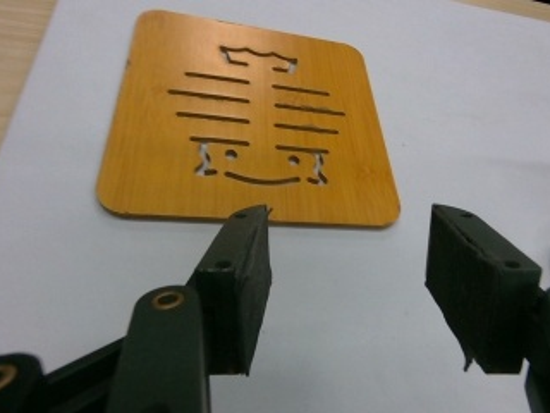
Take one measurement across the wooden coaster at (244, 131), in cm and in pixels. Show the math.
Actual size ≈ 14.0 cm
Edge pixels: (115, 112), (378, 124)
Size in the image = √((378 − 115)² + (124 − 112)²) = 263 px
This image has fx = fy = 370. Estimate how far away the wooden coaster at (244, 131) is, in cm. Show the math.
Depth = focal length × actual size / size in the image = 370 × 14.0 / 263 = 19.7 cm
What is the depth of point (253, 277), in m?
0.08
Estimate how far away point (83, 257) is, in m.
0.14
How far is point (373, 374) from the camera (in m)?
0.15
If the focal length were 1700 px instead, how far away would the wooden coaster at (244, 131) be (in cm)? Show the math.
Depth = focal length × actual size / size in the image = 1700 × 14.0 / 263 = 90.5 cm
